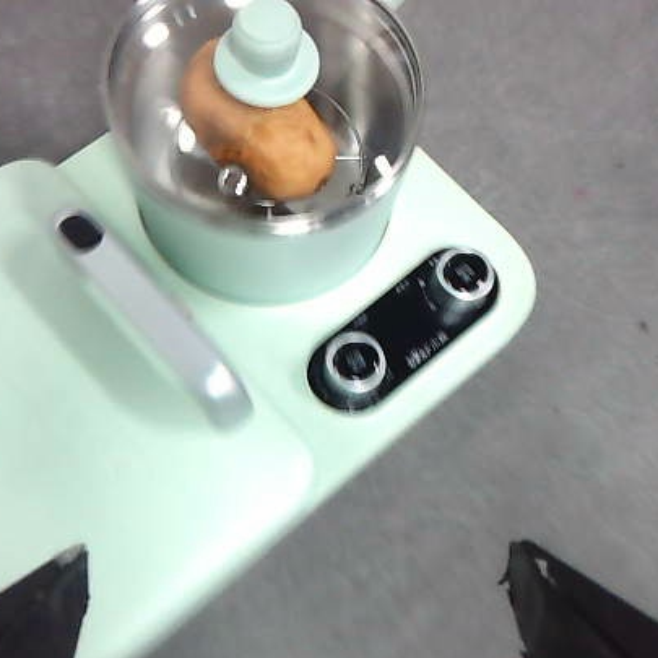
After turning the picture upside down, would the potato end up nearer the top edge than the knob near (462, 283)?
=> no
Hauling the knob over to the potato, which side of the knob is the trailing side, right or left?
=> right
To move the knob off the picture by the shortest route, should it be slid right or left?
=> right
